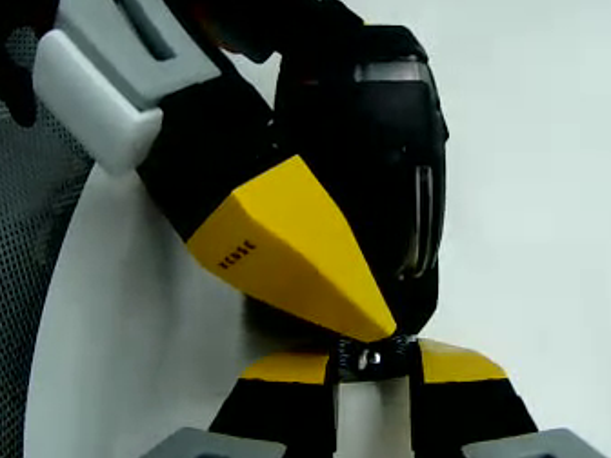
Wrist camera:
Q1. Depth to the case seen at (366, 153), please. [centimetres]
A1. ~8.5 centimetres

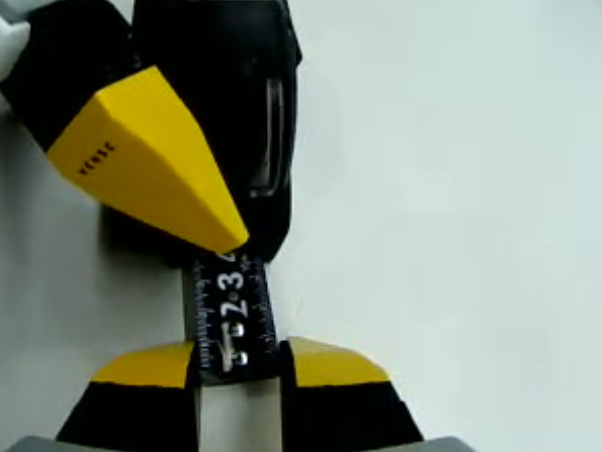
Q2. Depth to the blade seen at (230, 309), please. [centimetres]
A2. ~12.5 centimetres

